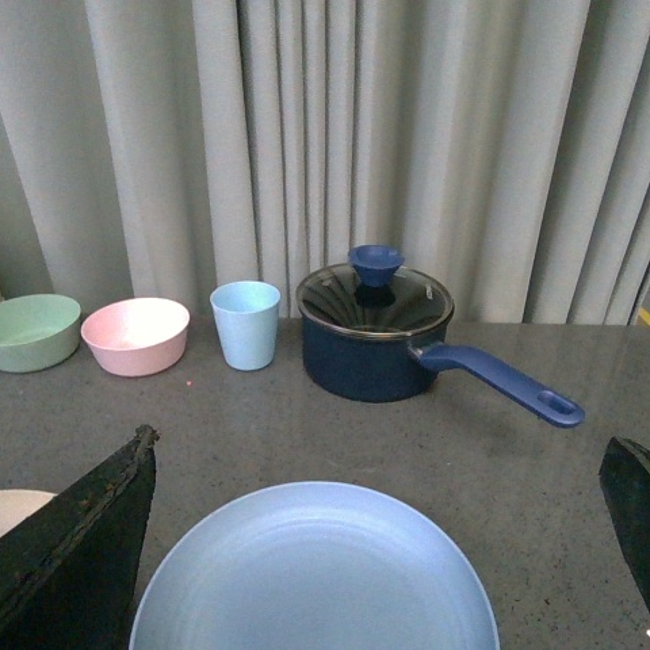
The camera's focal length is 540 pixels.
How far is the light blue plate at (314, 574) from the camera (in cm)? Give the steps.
Physical size ≈ 21.4 cm
Edges: (160, 565), (471, 565)
Size in pixels = 471 - 160 = 311 px
Depth = focal length * physical size / size in pixels = 540 * 21.4 / 311 = 37.2 cm
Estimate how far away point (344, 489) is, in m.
0.433
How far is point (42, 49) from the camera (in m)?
0.569
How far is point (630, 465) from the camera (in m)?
0.092
